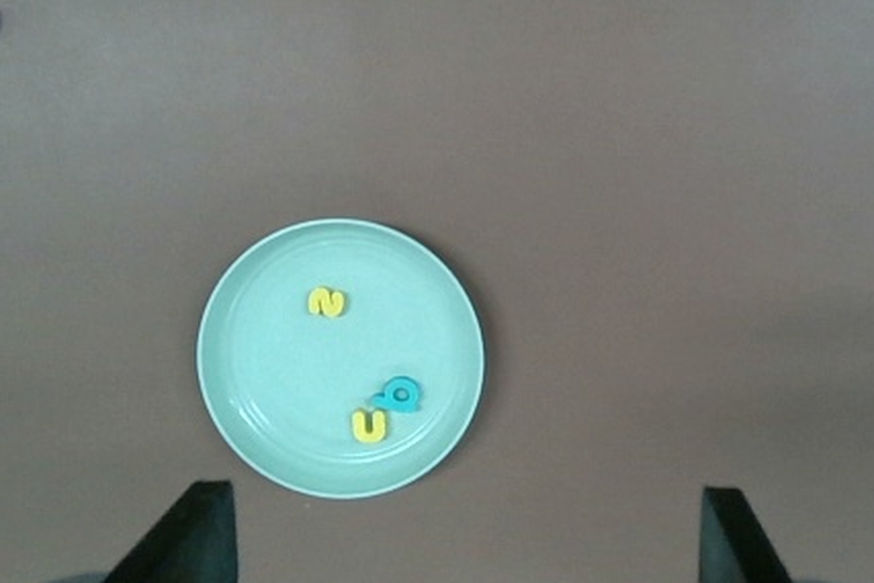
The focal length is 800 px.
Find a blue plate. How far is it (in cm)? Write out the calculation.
Position in the image: (287, 375)
Edge pixels: (239, 257), (442, 460)
Apparent size = √((442 − 239)² + (460 − 257)²) = 287 px
Real size ≈ 20.1 cm
Distance = focal length × real size / apparent size = 800 × 20.1 / 287 = 56.0 cm
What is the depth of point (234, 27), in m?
0.552
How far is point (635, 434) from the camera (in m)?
0.583
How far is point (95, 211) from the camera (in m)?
0.562
